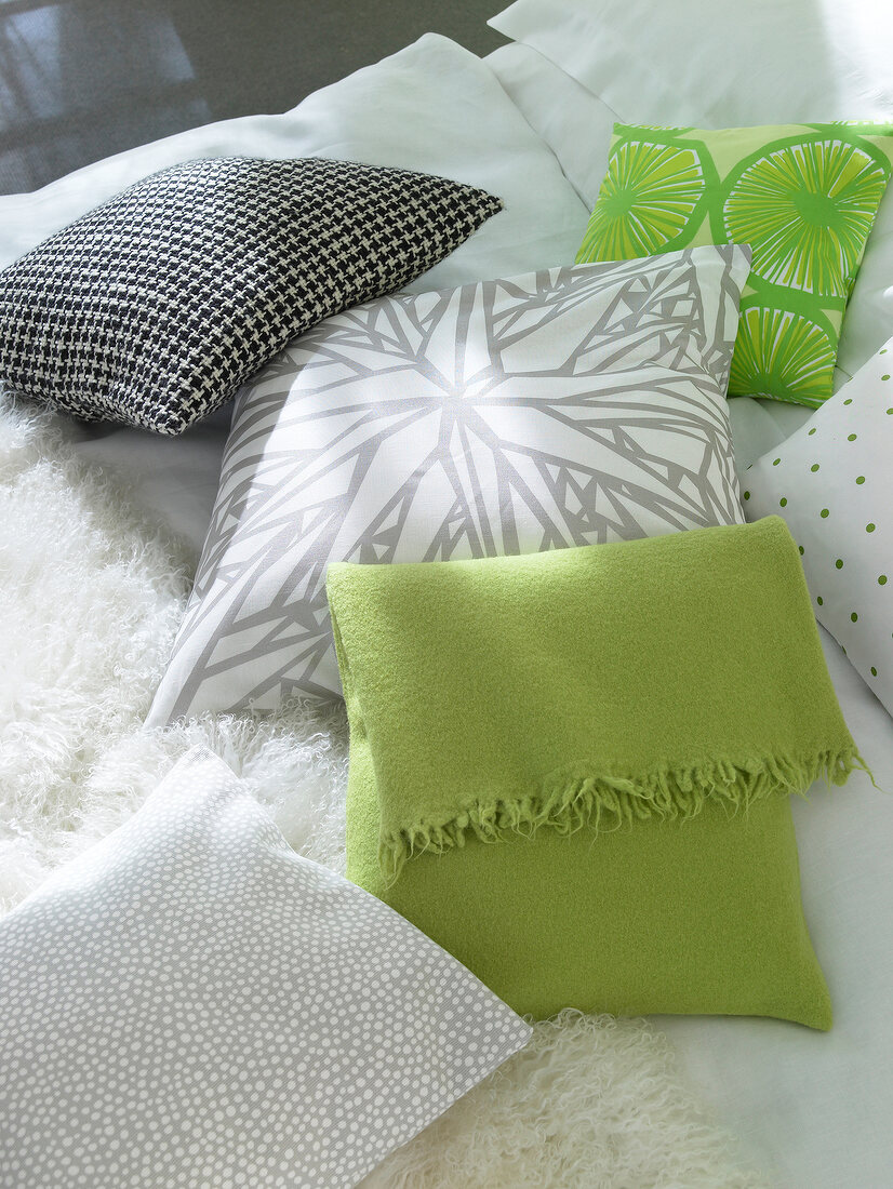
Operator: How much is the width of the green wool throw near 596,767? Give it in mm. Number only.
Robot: 368
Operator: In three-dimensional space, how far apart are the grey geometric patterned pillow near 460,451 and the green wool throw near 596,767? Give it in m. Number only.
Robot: 0.293
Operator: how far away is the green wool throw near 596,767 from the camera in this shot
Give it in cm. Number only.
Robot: 85.1
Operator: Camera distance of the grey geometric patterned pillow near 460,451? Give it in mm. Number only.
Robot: 1012
